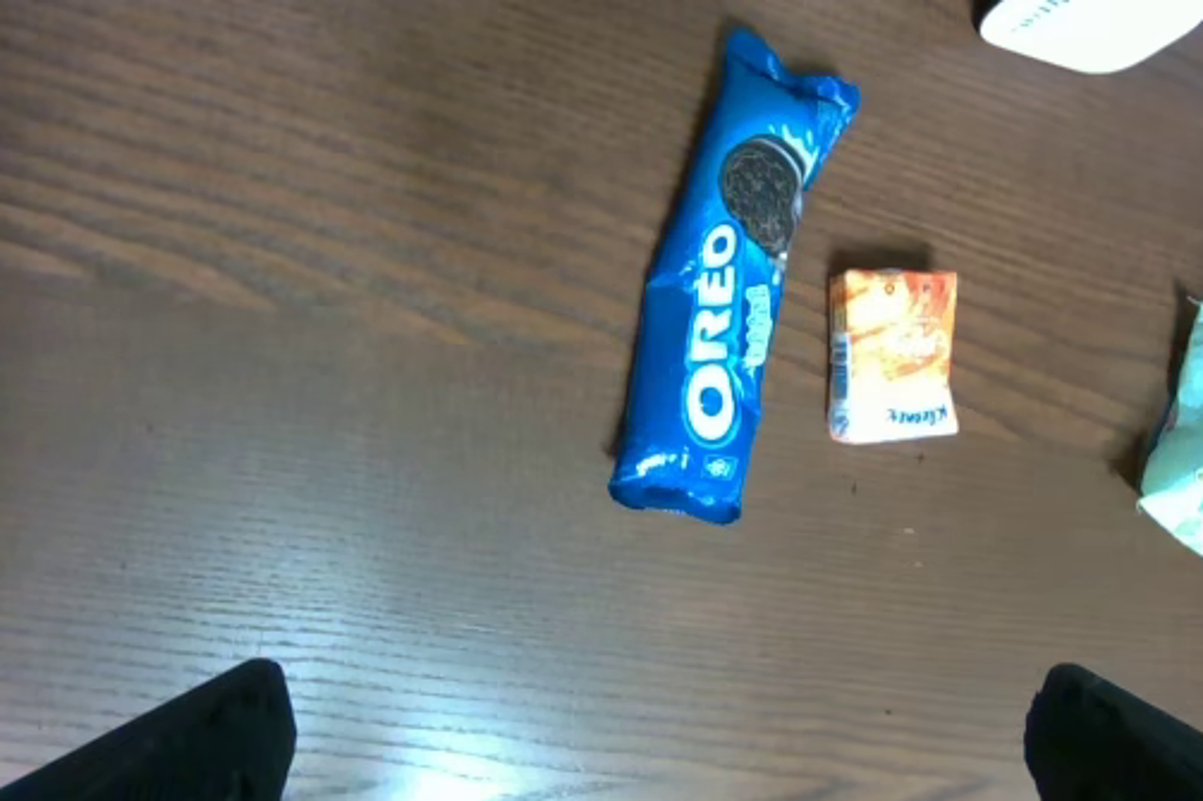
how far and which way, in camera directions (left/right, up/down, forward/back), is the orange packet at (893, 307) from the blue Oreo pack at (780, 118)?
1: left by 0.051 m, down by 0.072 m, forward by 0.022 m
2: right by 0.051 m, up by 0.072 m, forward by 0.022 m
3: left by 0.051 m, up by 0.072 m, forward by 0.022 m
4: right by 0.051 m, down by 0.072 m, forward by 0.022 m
4

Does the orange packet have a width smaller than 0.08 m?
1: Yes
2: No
1

